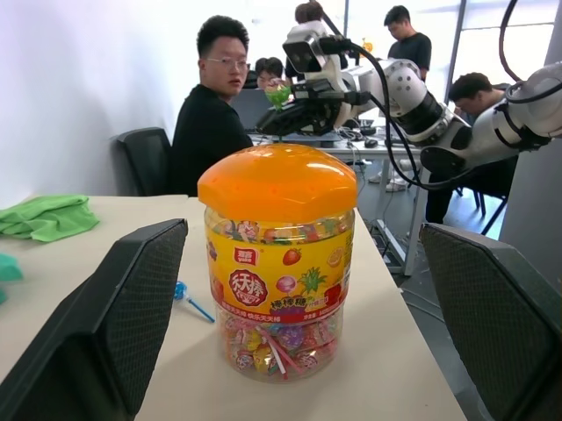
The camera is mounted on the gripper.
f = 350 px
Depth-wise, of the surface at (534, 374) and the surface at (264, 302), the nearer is the surface at (534, 374).
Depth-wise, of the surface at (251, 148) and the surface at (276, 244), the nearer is the surface at (276, 244).
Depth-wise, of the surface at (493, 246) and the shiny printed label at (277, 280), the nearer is the surface at (493, 246).
